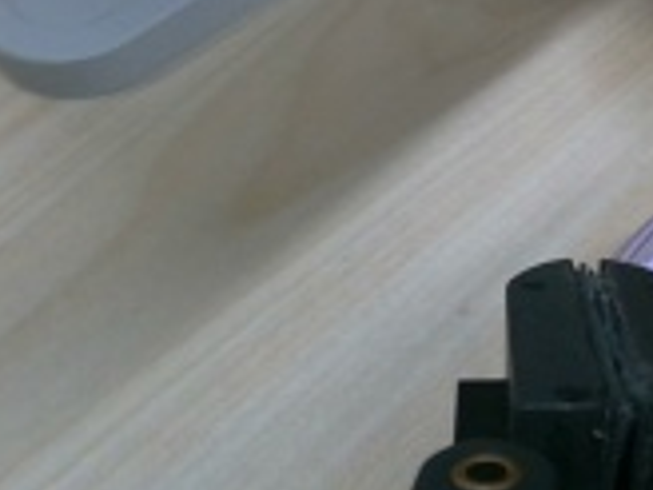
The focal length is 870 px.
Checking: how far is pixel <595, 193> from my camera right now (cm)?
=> 18.0 cm
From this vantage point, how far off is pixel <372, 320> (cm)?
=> 17.1 cm
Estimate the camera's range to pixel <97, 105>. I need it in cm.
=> 20.1 cm
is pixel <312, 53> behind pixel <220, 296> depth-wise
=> yes
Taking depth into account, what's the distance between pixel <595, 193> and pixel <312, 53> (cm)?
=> 7.2 cm
